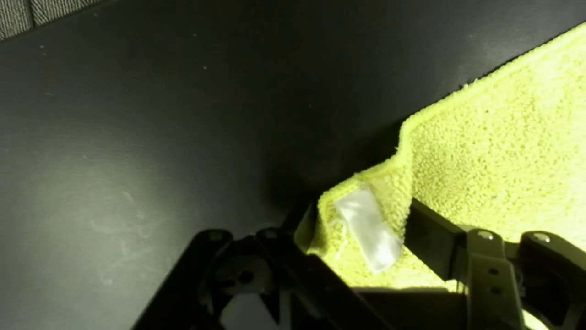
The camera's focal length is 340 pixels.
The span of the white label @ [369, 225] from edge to edge is 15 mm.
Looking through the camera, the white label @ [369, 225] is about 150 mm away.
Taking its longest dimension, the white label @ [369, 225] measures about 37 mm.
